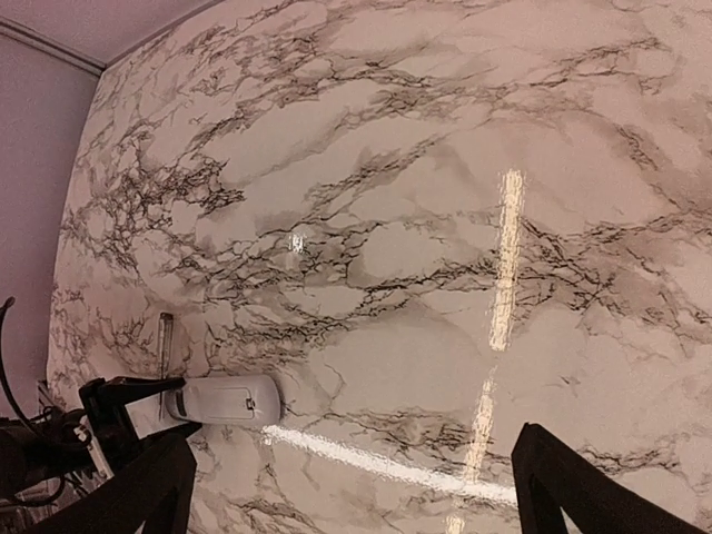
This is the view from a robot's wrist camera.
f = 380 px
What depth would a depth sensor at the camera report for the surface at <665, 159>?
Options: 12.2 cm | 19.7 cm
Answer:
19.7 cm
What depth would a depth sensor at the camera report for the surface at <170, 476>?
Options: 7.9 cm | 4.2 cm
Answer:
7.9 cm
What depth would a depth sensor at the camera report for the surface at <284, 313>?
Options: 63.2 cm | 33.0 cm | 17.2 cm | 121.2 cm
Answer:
33.0 cm
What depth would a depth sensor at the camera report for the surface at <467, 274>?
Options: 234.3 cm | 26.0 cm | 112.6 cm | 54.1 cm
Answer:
26.0 cm
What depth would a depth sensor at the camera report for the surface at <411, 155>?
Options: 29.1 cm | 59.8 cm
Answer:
29.1 cm
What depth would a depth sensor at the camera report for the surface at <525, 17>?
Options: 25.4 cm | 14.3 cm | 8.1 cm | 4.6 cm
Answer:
25.4 cm
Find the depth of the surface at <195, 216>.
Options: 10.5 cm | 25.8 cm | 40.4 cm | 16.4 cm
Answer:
40.4 cm
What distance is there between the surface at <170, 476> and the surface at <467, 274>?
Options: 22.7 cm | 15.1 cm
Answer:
22.7 cm
